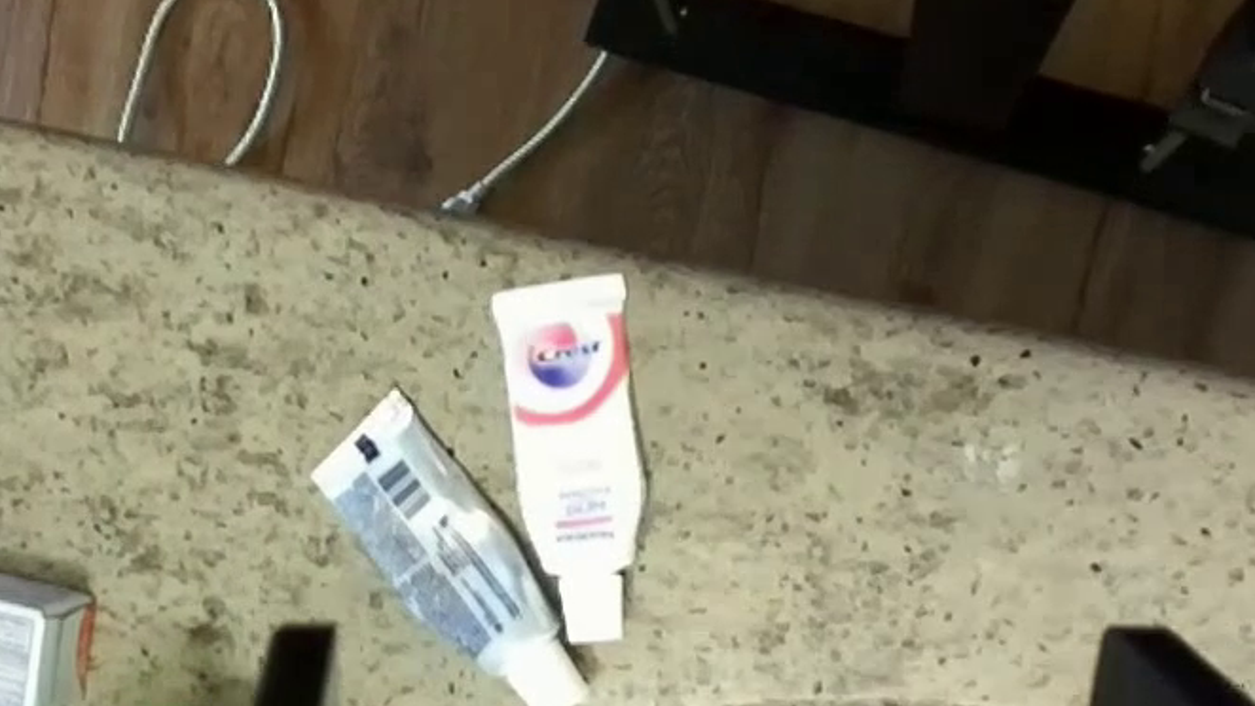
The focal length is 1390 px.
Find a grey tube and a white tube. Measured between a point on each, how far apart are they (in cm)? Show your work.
Grey tube: at (442, 541), depth: about 39.8 cm
White tube: at (573, 445), depth: about 38.5 cm
Gap in the image plane: about 4.5 cm
Depth gap = 39.8 - 38.5 = 1.3 cm
Straight-line distance = sqrt(gap in the image plane^2 + depth gap^2) = sqrt(4.5^2 + 1.3^2) = 4.7 cm
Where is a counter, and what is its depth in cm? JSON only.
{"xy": [131, 325], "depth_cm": 42.4}
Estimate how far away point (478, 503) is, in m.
0.398
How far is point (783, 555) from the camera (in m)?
0.379
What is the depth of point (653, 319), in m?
0.385
